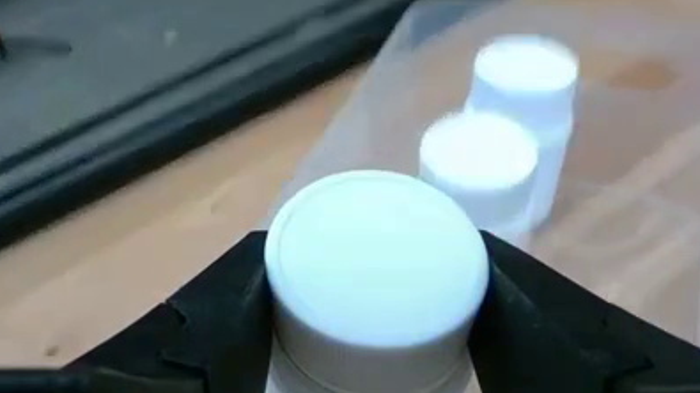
(1) Is the surface at (328, 128) farther from the camera than the white cap near (339, 365)? (Y/N)
Solution: Y.
(2) Which is nearer to us in this shot, the surface at (126, 45) or the surface at (603, 114)?
Solution: surface at (603, 114)
(3) What's the spatial distance between the white cap near (339, 365) and the surface at (603, 114)? I need it in m.
Solution: 0.260
(4) Estimate the camera's range to the surface at (172, 285). I need it in m.
Solution: 0.243
(5) Work out how far the surface at (690, 324) is from the camera's viewpoint. I need it in m.
Solution: 0.224
(6) please estimate depth for the surface at (383, 346)
I need it in m.
Solution: 0.084
